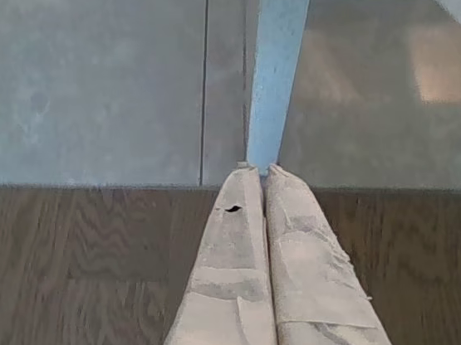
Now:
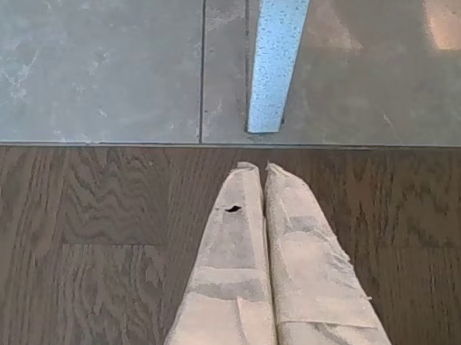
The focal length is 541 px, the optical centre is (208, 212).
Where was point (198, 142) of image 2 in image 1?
[198, 184]
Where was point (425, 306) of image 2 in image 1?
[417, 340]
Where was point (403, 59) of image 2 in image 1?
[389, 109]
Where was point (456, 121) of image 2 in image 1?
[440, 166]
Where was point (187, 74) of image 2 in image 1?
[188, 122]
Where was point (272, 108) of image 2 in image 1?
[267, 151]
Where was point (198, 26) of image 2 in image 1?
[199, 79]
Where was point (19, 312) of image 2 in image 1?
out of view
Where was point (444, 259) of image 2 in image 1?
[434, 295]
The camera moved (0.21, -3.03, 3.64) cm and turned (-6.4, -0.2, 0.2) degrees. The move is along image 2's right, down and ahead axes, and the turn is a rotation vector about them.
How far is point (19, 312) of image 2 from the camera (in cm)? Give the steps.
In image 1: out of view, so can't triangulate
Estimated depth ≈ 66.4 cm
